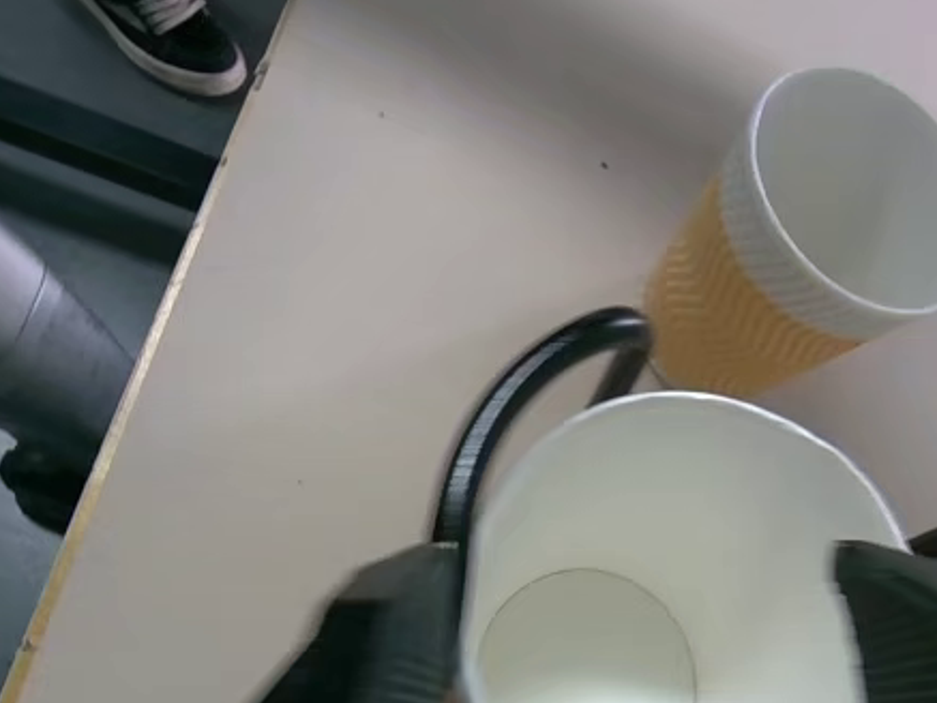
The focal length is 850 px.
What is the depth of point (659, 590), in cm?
23.7
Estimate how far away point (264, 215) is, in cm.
24.4
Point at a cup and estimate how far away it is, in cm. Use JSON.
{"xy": [833, 232], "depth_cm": 24.9}
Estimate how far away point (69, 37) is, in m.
1.061
